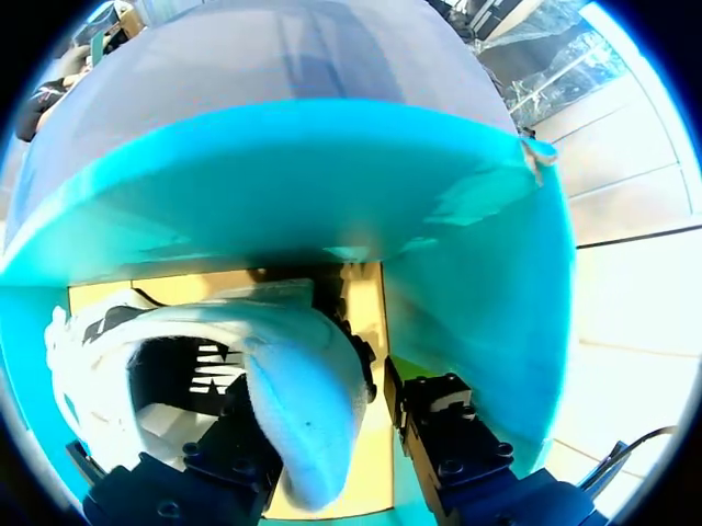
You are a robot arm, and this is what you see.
Estimate how far from the lens the shoebox @ (483, 297) is. Tell me briefly.
Around 64 mm.
depth from camera for the surface at (541, 219)
Tell me briefly.
39 mm, roughly.
How far away from the viewer does the surface at (489, 329) sit? Tell me briefly.
It's about 61 mm away.
The surface at (359, 197) closer than 100 mm to the lens?
yes
Check whether the surface at (360, 301) lies at a greater depth than the surface at (405, 76).
no
Of the surface at (387, 244) and the surface at (368, 261), which lies nearer to the camera? Tell me briefly.
Closer: the surface at (387, 244)
How much is the distance from the shoebox @ (483, 297) to the surface at (360, 301)? Tell me briefly.
roughly 105 mm
